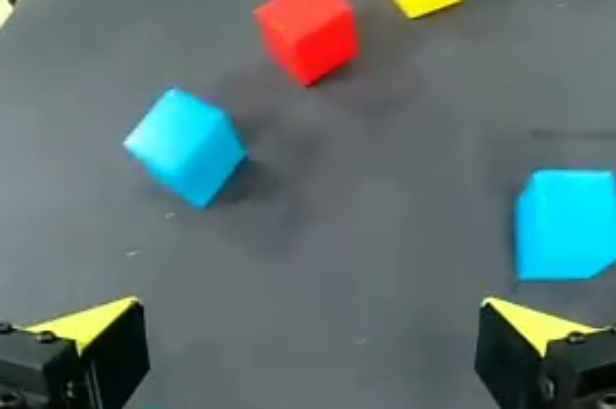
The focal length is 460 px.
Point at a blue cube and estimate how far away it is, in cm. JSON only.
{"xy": [186, 140], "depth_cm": 16.3}
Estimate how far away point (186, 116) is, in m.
0.168
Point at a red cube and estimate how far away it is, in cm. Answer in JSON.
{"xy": [305, 25], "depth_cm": 18.6}
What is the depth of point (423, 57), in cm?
20.8
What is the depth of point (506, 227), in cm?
16.3
